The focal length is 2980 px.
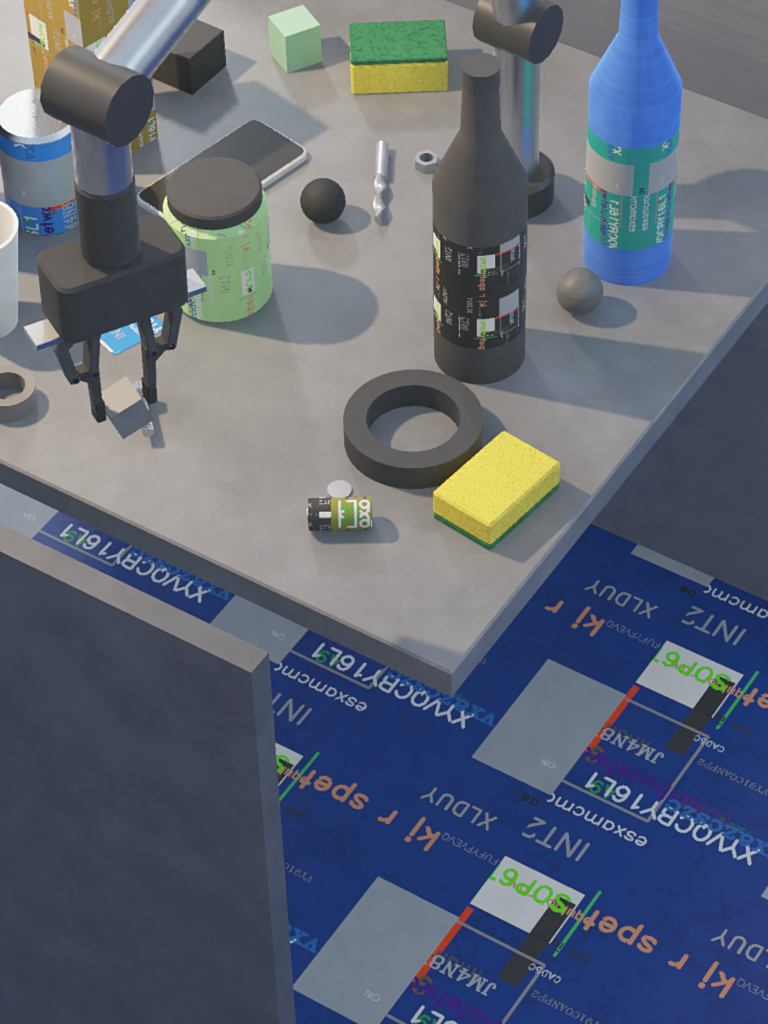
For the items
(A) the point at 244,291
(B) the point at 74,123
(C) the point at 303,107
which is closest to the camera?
(B) the point at 74,123

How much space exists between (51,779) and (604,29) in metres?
1.05

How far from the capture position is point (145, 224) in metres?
2.12

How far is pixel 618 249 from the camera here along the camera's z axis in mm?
2503

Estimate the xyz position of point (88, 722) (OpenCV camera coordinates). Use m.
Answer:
(-0.204, 0.145, 2.054)

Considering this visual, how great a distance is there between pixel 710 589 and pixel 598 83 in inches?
37.93

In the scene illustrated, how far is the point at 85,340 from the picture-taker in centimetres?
215.1

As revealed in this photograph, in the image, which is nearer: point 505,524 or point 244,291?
point 505,524

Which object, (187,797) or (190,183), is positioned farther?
(190,183)

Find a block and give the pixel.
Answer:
(125, 408)

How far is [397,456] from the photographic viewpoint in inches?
93.05

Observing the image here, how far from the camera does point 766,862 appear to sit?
299.5 centimetres

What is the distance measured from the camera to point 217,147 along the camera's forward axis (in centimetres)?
265.6

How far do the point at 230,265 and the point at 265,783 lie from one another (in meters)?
0.61

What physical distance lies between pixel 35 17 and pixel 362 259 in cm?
35.3

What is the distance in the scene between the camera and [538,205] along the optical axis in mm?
2582

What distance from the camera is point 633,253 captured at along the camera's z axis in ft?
8.22

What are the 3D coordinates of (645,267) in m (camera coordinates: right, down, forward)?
(0.221, -0.207, 2.520)
